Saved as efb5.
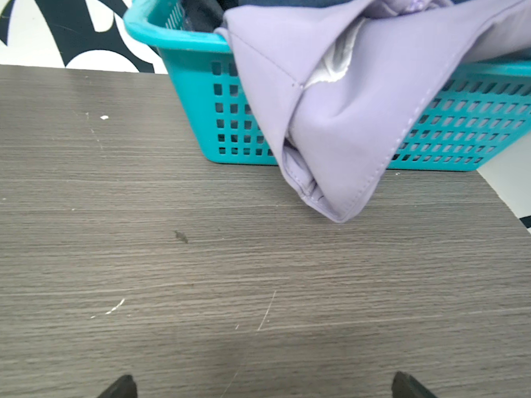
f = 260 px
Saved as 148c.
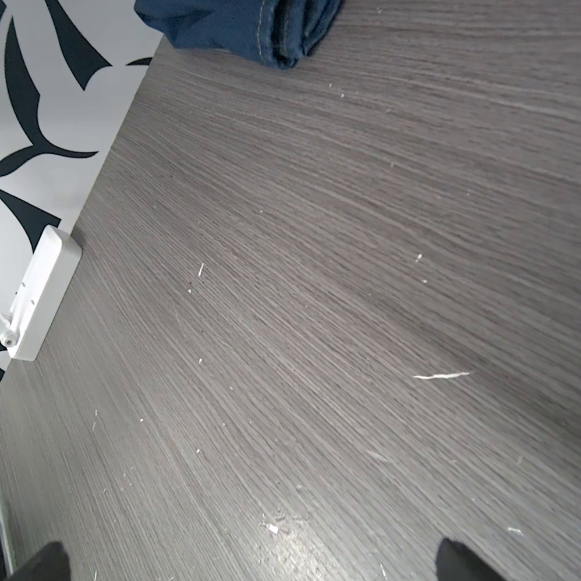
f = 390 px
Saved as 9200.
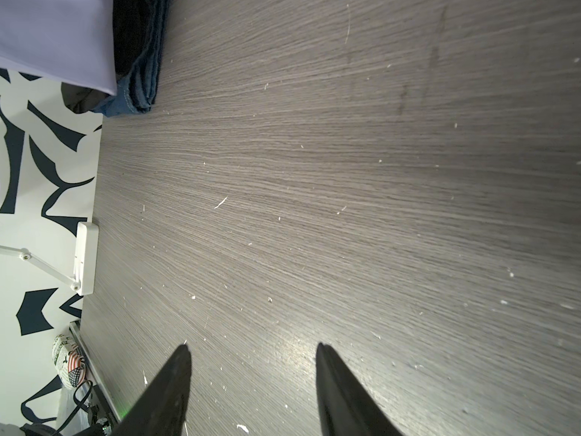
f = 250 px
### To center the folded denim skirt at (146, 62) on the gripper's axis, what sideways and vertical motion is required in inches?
left 7.1; up 4.2

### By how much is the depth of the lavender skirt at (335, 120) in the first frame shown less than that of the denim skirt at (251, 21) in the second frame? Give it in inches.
5.6

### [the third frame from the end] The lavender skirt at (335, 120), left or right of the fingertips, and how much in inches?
right 1.2

